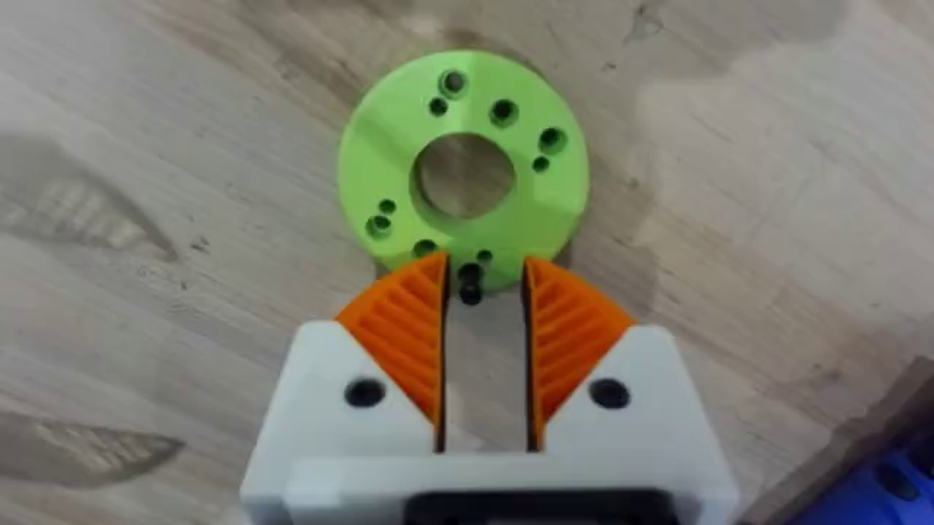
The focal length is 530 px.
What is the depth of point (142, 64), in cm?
19.0
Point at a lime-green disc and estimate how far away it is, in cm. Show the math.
Location: (461, 92)
Edge pixels: (342, 139), (587, 193)
Span in the image = √((587 - 342)² + (193 - 139)²) = 251 px
Actual span ≈ 8.6 cm
Distance = focal length × actual span / span in the image = 530 × 8.6 / 251 = 18.2 cm
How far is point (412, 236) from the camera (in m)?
0.194
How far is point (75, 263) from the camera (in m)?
0.222
